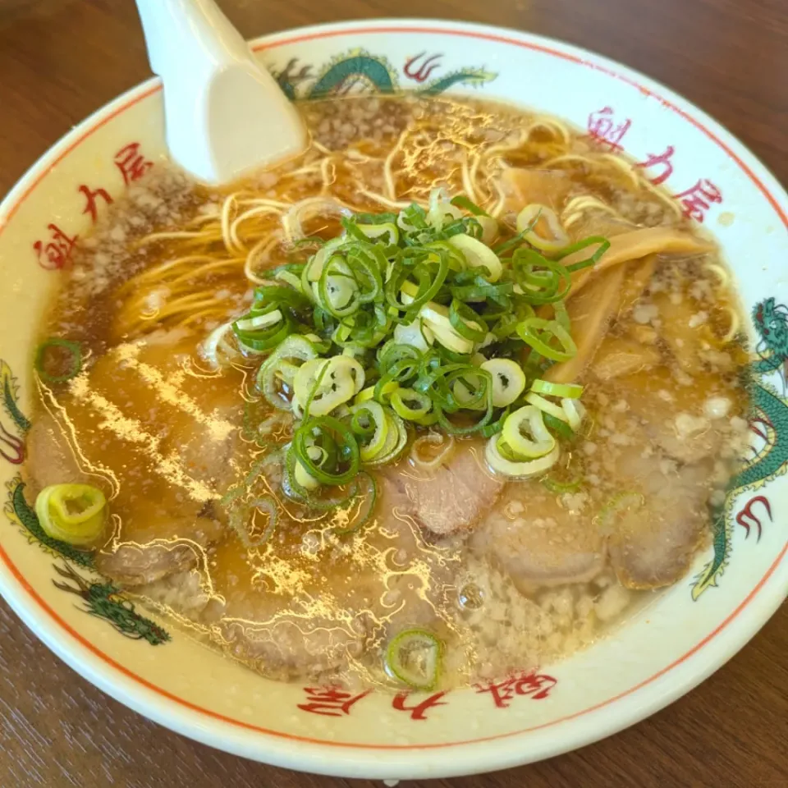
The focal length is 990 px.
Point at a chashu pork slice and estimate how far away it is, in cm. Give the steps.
Position in the image: (442, 490)
Edges: (382, 495), (503, 485)
Span in pixels = sqrt((503 - 382)^2 + (495 - 485)^2) = 121 px
True span ≈ 2.9 cm
Depth = focal length * true span / span in pixels = 990 * 2.9 / 121 = 23.7 cm
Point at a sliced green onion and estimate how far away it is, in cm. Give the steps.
Position in the image: (518, 465)
Edges: (485, 457), (552, 465)
Span in pixels = sqrt((552 - 485)^2 + (465 - 457)^2) = 67 px
True span ≈ 1.6 cm
Depth = focal length * true span / span in pixels = 990 * 1.6 / 67 = 23.6 cm
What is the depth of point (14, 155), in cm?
30.1
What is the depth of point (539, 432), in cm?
23.3
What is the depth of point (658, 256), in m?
0.27
